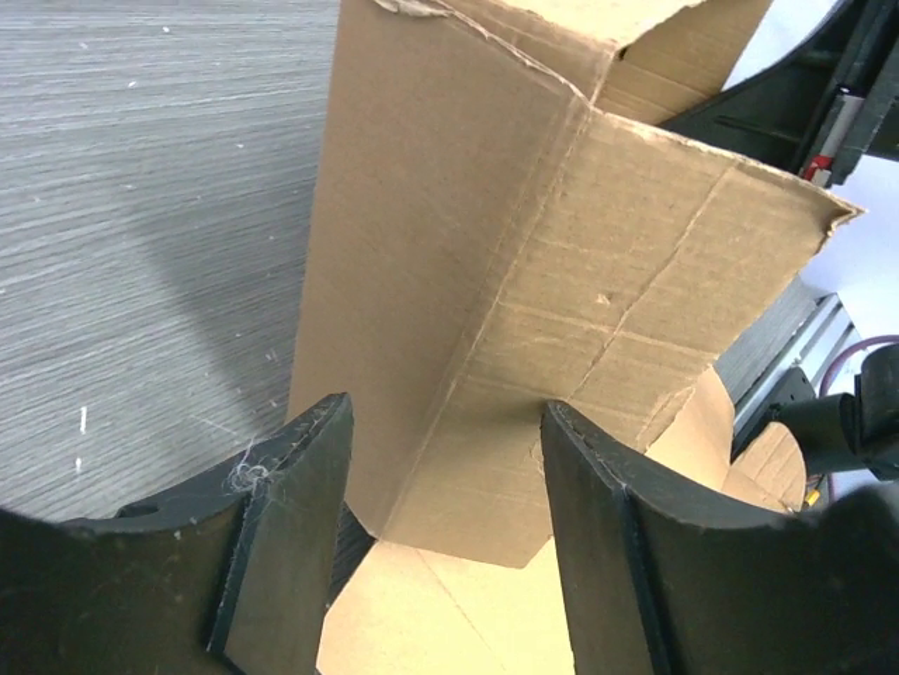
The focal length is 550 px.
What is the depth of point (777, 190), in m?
0.105
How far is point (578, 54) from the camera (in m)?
0.096
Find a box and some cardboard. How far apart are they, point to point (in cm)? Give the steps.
Box: pixel (419, 612), depth: about 25.1 cm
Cardboard: pixel (523, 246), depth: about 11.7 cm
Difference in the image plane: about 14.7 cm
Depth difference = 25.1 - 11.7 = 13.4 cm
Straight-line distance = sqrt(difference in the image plane^2 + depth difference^2) = sqrt(14.7^2 + 13.4^2) = 19.9 cm
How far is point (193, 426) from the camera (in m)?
0.232
